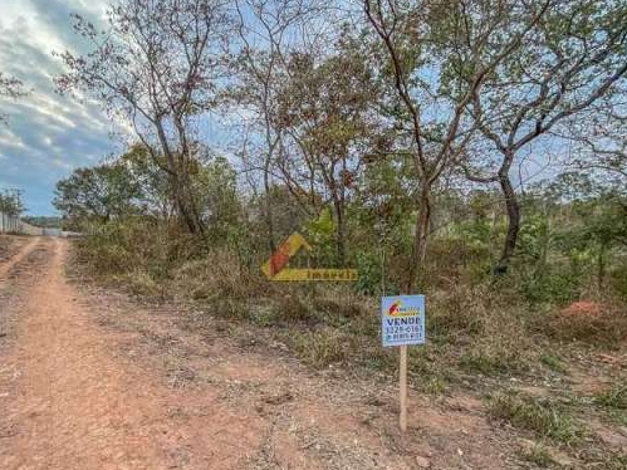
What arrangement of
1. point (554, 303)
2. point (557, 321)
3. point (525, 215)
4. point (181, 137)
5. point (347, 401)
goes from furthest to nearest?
1. point (181, 137)
2. point (525, 215)
3. point (554, 303)
4. point (557, 321)
5. point (347, 401)

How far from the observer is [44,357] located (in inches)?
129

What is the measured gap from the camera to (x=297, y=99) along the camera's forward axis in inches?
280

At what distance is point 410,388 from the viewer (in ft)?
9.71

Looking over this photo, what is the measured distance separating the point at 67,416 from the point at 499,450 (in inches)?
114

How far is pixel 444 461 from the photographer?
6.39 feet

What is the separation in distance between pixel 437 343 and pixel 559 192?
5.06 metres

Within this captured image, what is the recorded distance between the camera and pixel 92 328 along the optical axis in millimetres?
4229

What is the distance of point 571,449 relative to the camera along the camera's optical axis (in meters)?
2.09

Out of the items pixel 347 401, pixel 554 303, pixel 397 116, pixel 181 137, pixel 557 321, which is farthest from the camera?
pixel 181 137

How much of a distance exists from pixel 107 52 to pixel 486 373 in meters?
11.8

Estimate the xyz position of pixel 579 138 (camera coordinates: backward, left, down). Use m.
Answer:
(-6.02, -4.57, -1.63)

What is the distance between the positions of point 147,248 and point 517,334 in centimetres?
837

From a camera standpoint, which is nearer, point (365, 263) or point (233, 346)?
point (233, 346)

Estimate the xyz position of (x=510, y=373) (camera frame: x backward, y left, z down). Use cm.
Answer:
(-349, -205, 146)

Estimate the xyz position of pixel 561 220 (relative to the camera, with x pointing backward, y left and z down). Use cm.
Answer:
(-786, -562, -30)

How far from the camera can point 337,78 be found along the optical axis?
655 cm

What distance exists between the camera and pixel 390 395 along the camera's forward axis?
112 inches

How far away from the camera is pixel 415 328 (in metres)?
2.29

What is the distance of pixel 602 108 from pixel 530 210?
286cm

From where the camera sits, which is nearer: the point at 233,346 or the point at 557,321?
the point at 233,346

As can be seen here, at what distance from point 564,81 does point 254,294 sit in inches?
248
